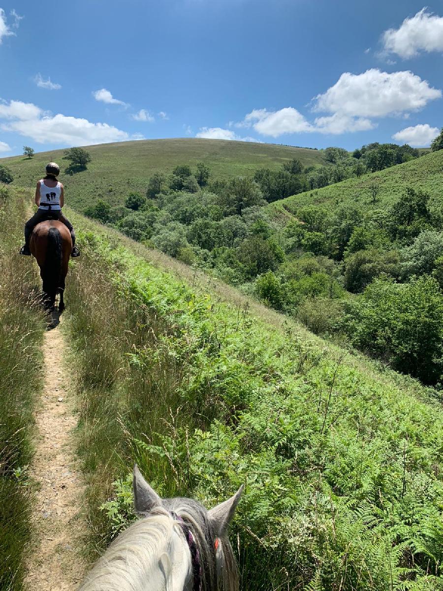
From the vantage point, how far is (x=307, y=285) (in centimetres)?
3766

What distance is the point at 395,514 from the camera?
8.22 ft

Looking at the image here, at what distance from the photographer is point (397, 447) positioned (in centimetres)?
433

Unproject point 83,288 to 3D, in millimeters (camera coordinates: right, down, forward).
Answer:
(-2710, -131, 5906)

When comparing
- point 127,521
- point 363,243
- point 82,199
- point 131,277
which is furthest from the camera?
point 82,199

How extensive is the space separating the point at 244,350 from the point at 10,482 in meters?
3.56

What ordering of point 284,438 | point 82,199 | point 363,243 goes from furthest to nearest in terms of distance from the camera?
point 82,199
point 363,243
point 284,438

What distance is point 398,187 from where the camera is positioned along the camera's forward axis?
6375 cm

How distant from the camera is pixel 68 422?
126 inches

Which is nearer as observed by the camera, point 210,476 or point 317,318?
point 210,476

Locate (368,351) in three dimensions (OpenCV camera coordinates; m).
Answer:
(12.70, 4.81, 25.83)

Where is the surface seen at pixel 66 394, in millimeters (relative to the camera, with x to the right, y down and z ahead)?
(-1874, 1197, 3619)

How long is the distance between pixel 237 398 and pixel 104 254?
7.10 m

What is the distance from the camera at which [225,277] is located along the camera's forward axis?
37.4m

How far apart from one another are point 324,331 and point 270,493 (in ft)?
89.2

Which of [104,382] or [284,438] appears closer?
[284,438]

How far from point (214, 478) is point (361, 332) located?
89.1ft

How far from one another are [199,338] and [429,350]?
25.3 meters

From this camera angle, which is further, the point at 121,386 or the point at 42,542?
the point at 121,386

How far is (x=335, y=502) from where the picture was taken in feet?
7.62

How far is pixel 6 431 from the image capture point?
2482 mm

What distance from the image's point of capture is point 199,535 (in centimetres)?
113

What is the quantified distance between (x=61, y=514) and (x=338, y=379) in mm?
6859
